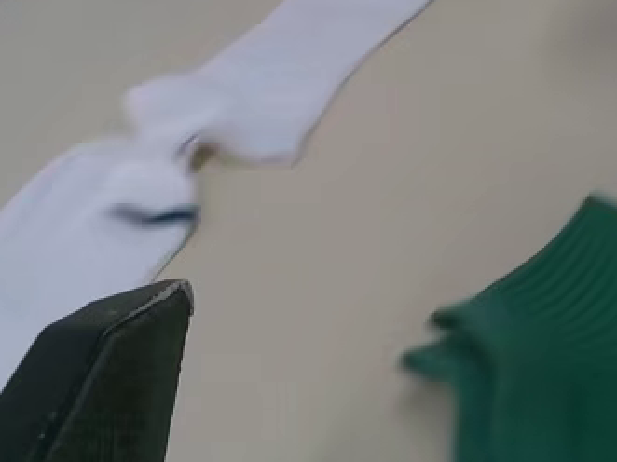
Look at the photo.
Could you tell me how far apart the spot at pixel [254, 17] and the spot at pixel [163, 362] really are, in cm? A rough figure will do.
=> My estimate is 38 cm.
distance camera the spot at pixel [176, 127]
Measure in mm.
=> It's 350 mm away.
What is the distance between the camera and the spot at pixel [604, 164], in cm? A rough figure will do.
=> It's roughly 27 cm from the lens.
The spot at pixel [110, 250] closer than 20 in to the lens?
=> Yes.
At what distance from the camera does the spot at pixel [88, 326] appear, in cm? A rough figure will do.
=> Somewhere near 8 cm.
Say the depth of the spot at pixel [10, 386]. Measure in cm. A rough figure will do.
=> The depth is 7 cm.
